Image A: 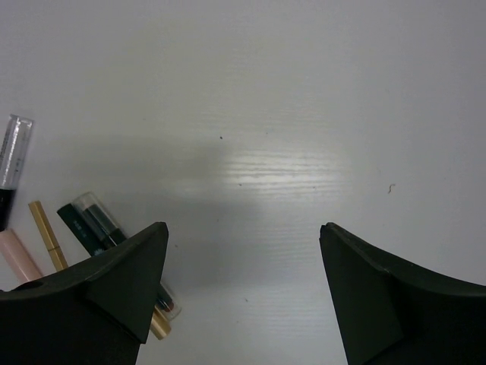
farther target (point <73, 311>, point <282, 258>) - Point <282, 258>.
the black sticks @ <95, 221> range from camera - 228 mm.
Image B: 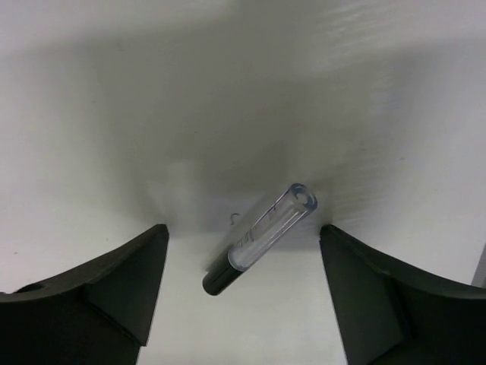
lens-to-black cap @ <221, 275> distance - 167 mm.
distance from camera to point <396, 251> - 159 mm.
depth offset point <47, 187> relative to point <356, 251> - 35 mm.
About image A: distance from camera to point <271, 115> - 255 mm.
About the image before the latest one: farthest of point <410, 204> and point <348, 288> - Point <410, 204>.
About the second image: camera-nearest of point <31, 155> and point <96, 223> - Point <31, 155>.
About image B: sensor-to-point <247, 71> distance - 95 mm.
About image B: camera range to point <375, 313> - 86 mm.
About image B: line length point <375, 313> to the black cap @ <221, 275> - 97 mm.
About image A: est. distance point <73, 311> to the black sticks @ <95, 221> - 177 mm.
